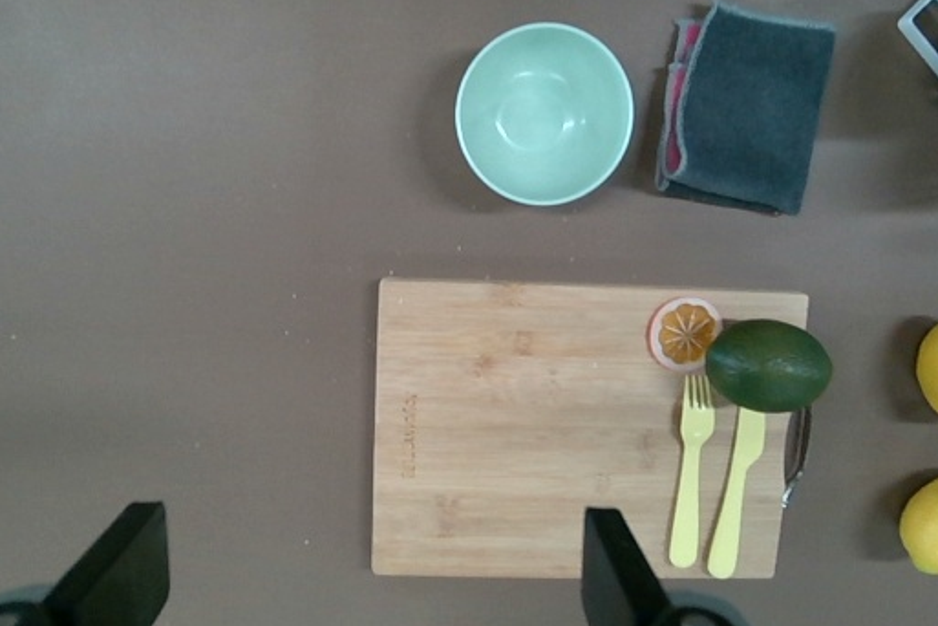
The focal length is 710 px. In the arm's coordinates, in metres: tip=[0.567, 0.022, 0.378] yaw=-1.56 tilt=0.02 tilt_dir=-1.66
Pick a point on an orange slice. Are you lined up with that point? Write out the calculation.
Orange slice: pixel (686, 326)
Going straight down, the gripper lands at: (398, 289)
Offset right in the picture: about 0.215 m
Offset up in the picture: about -0.032 m
Picture right, in the arm's axes = (cos(yaw), sin(yaw)) = (cos(-1.56), sin(-1.56)) = (0.011, -1.000)
Picture up, in the arm's axes = (-sin(yaw), cos(yaw)) = (1.000, 0.011)
Move = offset right * picture right + offset up * picture up = 0.215 * (0.011, -1.000) + (-0.032) * (1.000, 0.011) = (-0.030, -0.215) m
Target = tip + move = (0.567, 0.022) + (-0.030, -0.215) = (0.537, -0.193) m
Length of the move = sqrt((-0.030)^2 + (-0.215)^2) = 0.217 m
Lined up (within 0.02 m)? 0.217 >= 0.02, so no
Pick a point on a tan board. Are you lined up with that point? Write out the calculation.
Tan board: pixel (527, 409)
Going straight down, the gripper lands at: (398, 289)
Offset right in the picture: about 0.096 m
Offset up in the picture: about -0.095 m
Picture right, in the arm's axes = (cos(yaw), sin(yaw)) = (cos(-1.56), sin(-1.56)) = (0.011, -1.000)
Picture up, in the arm's axes = (-sin(yaw), cos(yaw)) = (1.000, 0.011)
Move = offset right * picture right + offset up * picture up = 0.096 * (0.011, -1.000) + (-0.095) * (1.000, 0.011) = (-0.094, -0.097) m
Target = tip + move = (0.567, 0.022) + (-0.094, -0.097) = (0.473, -0.075) m
Length of the move = sqrt((-0.094)^2 + (-0.097)^2) = 0.135 m
Lined up (within 0.02 m)? 0.135 >= 0.02, so no
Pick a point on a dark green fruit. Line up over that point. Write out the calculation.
Dark green fruit: pixel (767, 365)
Going straight down, the gripper lands at: (398, 289)
Offset right in the picture: about 0.251 m
Offset up in the picture: about -0.050 m
Picture right, in the arm's axes = (cos(yaw), sin(yaw)) = (cos(-1.56), sin(-1.56)) = (0.011, -1.000)
Picture up, in the arm's axes = (-sin(yaw), cos(yaw)) = (1.000, 0.011)
Move = offset right * picture right + offset up * picture up = 0.251 * (0.011, -1.000) + (-0.050) * (1.000, 0.011) = (-0.047, -0.252) m
Target = tip + move = (0.567, 0.022) + (-0.047, -0.252) = (0.520, -0.230) m
Length of the move = sqrt((-0.047)^2 + (-0.252)^2) = 0.256 m
Lined up already (within 0.02 m)? 0.256 >= 0.02, so no
